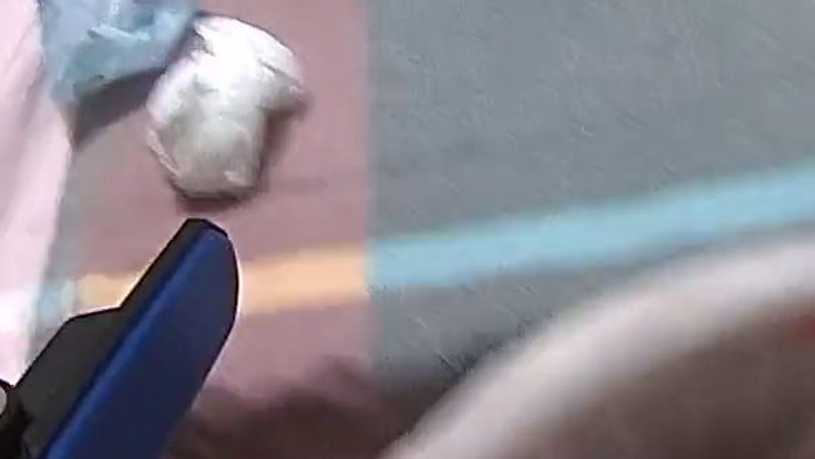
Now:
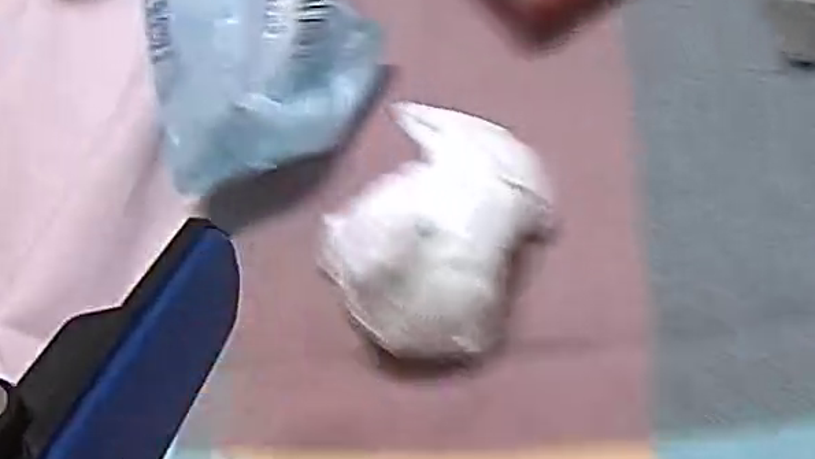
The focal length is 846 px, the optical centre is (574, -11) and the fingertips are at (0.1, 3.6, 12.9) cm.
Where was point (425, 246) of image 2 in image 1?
[202, 100]
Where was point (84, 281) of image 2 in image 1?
out of view
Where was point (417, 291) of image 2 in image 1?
[197, 133]
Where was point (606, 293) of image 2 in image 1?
[340, 147]
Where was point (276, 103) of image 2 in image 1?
[119, 31]
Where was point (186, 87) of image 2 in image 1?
[58, 25]
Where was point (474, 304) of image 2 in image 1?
[238, 145]
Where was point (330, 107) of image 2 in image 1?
[159, 34]
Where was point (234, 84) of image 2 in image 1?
[90, 18]
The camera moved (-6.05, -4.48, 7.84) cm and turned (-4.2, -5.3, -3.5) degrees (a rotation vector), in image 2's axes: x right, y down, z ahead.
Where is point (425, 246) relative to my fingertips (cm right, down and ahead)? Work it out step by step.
In image 1: (202, 100)
Lens distortion: large, but it has little effect on this depth
Corrected for the turn = (202, 100) rotated by (4.2, 5.3, 3.5) degrees = (290, 15)
Disparity in y = 15 - 246 = -231 px
Pixels from centre = 15 - (-11) = 26 px
Depth = (focal length * move down - pixels from centre * move ahead) / disparity = (846 * (-4.48) - 26 * 7.84) / (-231) = (-3790.08 - 203.84) / (-231) = -3993.92 / (-231) = 17.3 cm
Right of the camera ≈ -3.2 cm
Down from the camera ≈ 5.5 cm
Offset = (right, down, depth) - fingertips = (-3.2, 5.5, 17.3) - (0.1, 3.6, 12.9) = (-3.3, 1.9, 4.4) cm
Would the fingertips close on that exact spot? no
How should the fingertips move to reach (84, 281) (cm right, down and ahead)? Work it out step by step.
In image 1: out of view, so can't triangulate
Depth by eye ≈ 19.5 cm
Right of the camera ≈ -13.6 cm
Down from the camera ≈ 8.1 cm
Offset = (right, down, depth) - fingertips = (-13.6, 8.1, 19.5) - (0.1, 3.6, 12.9) = (-13.7, 4.5, 6.6) cm
Would the fingertips close on that exact spot? no
